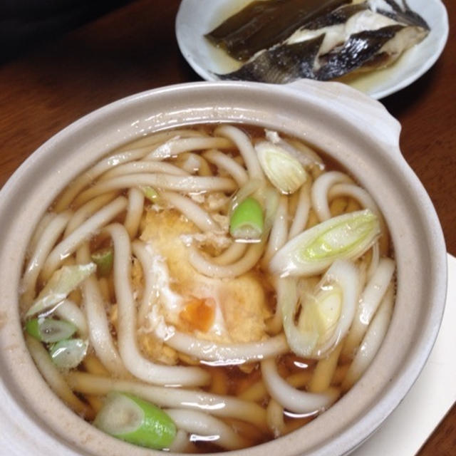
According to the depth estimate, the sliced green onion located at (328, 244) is 15 inches from the camera.
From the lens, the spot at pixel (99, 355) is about 14 inches away.
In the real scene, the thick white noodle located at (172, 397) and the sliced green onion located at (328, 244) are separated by 4 inches, point to point.
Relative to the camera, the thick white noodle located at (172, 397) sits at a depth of 14 inches.
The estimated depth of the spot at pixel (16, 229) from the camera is 15 inches.
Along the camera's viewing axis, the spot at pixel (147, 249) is 15 inches out.
